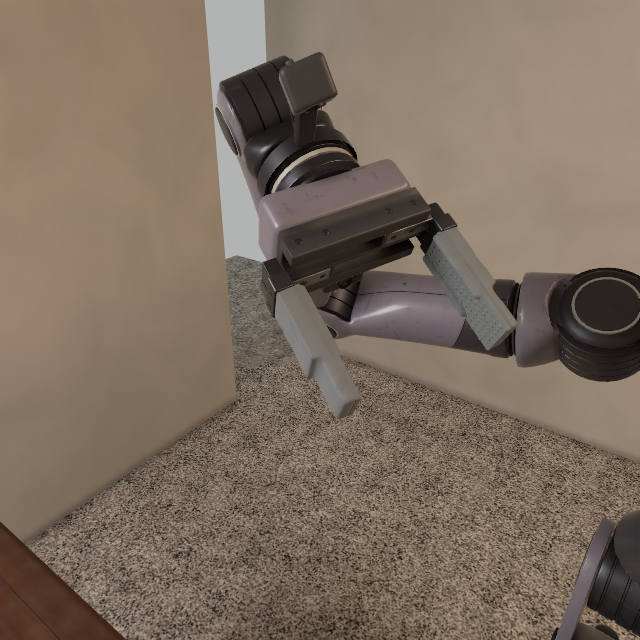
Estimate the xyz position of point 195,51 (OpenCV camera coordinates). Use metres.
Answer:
(-0.398, -0.859, 1.670)

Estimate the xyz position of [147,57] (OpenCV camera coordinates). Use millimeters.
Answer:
(-509, -774, 1539)

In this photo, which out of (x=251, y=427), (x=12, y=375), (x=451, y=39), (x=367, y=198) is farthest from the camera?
(x=251, y=427)

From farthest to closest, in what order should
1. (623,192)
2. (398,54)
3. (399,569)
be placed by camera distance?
(398,54) → (623,192) → (399,569)

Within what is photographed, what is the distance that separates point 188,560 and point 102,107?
1354 millimetres

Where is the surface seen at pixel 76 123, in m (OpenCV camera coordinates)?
(-0.663, -0.535, 1.421)

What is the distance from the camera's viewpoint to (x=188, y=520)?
1.73m

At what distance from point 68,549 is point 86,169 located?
1157mm

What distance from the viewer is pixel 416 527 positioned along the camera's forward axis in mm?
1710

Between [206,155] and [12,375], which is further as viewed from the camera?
[206,155]

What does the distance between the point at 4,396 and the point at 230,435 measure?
0.88 metres

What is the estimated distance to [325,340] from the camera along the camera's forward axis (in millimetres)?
280

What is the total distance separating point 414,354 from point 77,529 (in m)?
1.51

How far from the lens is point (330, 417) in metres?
2.23

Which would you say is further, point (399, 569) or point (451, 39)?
point (451, 39)

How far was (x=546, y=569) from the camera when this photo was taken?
157.2 cm

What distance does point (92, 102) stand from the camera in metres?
1.44

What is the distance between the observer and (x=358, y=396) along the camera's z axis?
268mm

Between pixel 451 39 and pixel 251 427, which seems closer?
pixel 451 39

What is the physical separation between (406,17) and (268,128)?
1.85 meters

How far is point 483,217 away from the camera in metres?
1.99

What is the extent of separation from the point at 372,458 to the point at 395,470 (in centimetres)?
10.3

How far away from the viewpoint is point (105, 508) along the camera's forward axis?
177.3 cm
